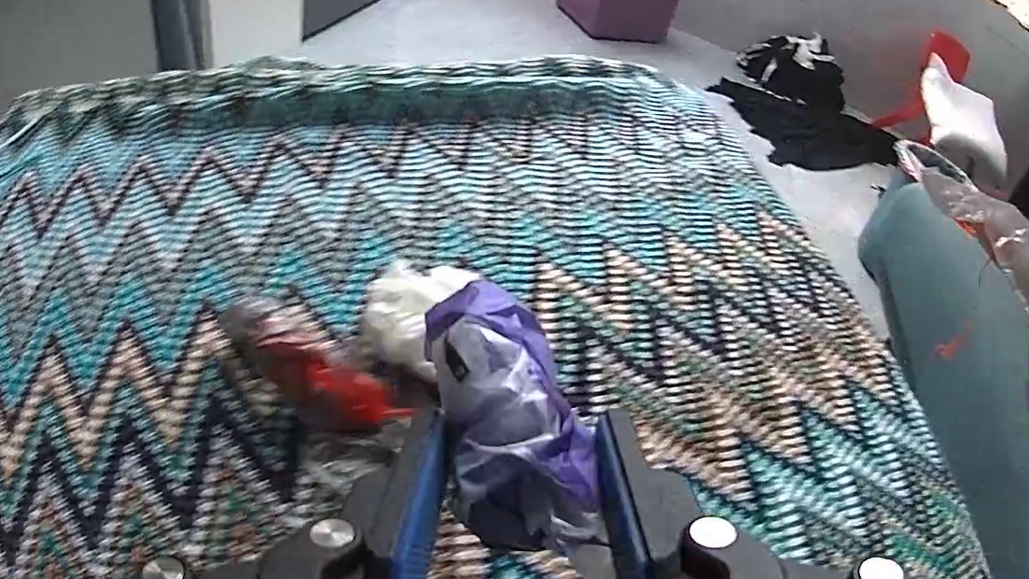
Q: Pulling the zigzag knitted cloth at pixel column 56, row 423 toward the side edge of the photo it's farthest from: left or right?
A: right
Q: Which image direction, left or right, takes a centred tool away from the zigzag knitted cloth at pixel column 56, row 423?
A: right
